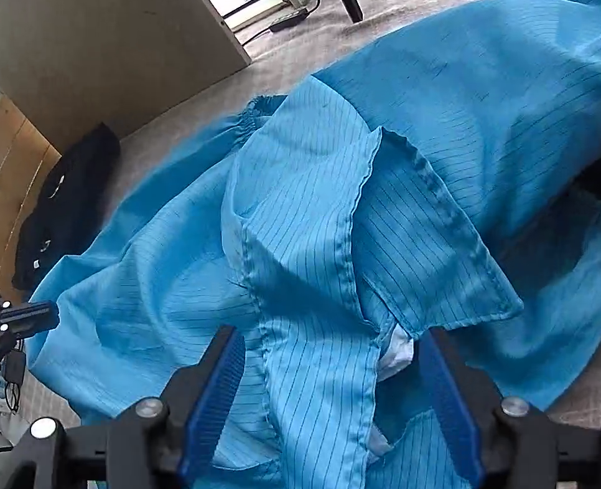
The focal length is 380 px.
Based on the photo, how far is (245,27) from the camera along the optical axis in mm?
576

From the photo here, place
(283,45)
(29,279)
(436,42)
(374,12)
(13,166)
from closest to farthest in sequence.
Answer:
1. (436,42)
2. (374,12)
3. (283,45)
4. (29,279)
5. (13,166)

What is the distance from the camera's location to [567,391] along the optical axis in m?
0.16

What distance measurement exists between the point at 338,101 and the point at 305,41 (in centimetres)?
24.6

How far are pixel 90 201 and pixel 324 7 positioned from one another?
1.509 feet

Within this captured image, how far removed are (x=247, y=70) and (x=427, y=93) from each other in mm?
347

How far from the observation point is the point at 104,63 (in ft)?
1.77

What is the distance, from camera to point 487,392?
3.00 inches

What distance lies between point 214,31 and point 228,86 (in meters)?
0.08

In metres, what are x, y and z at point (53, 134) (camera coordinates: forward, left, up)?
(0.729, 0.579, 0.245)

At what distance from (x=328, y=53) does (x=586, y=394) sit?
0.41 meters

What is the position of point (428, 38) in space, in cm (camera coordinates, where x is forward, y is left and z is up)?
(22.1, -8.4, 13.8)

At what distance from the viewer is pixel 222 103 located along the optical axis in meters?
0.49

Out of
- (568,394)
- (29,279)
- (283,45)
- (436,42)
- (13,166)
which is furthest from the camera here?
(13,166)

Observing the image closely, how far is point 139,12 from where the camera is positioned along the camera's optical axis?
1.472ft

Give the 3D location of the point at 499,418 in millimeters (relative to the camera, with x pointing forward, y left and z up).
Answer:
(66, -40, -37)

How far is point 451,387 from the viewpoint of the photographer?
0.08m

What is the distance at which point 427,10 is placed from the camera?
0.34m

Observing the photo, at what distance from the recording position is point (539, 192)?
15.9 cm

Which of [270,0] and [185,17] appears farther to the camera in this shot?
[270,0]

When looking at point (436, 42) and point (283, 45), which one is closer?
point (436, 42)

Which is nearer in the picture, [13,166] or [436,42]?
[436,42]

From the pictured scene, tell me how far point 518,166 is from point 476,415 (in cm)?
13.6
